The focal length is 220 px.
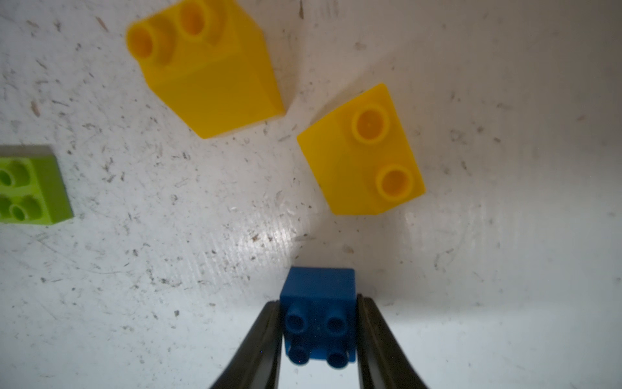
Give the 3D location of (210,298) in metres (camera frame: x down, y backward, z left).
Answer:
(0.056, -0.121, 0.059)

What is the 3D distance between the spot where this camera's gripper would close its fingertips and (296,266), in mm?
24

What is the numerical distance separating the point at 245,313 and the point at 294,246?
50 millimetres

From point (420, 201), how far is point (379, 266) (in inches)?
1.38

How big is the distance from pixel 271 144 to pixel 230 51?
37 millimetres

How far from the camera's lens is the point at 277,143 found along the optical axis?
9.4 cm

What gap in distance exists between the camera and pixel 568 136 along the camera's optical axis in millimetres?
83

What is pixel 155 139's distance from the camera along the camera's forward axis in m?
0.101

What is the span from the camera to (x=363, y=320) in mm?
78

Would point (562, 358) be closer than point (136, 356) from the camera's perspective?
Yes

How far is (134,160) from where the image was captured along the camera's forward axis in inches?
4.14

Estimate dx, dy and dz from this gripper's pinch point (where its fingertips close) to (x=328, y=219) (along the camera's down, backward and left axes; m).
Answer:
(-0.038, -0.007, -0.006)

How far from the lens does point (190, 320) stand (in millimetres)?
127

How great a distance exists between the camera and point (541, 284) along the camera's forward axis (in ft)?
0.322

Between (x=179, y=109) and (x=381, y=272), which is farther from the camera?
(x=381, y=272)

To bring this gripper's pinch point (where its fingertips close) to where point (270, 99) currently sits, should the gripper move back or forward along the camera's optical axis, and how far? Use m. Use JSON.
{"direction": "back", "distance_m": 0.019}

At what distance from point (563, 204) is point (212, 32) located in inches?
5.56

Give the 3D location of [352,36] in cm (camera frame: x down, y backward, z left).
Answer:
(-5.4, -8.2, -1.4)

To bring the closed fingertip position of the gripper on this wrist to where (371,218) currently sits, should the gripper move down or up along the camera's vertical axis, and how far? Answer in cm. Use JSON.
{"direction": "up", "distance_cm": 3.9}

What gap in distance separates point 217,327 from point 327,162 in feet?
0.380

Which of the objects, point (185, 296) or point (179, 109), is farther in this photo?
point (185, 296)

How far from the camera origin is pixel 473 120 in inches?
3.34

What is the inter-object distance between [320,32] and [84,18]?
10.2cm

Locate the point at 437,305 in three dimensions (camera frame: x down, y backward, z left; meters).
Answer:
(0.053, -0.107, -0.060)

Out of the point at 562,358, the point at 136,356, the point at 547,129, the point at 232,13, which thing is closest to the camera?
the point at 232,13

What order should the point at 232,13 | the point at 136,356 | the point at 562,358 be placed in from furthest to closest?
the point at 136,356
the point at 562,358
the point at 232,13

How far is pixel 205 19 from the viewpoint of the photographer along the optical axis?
6.1 cm
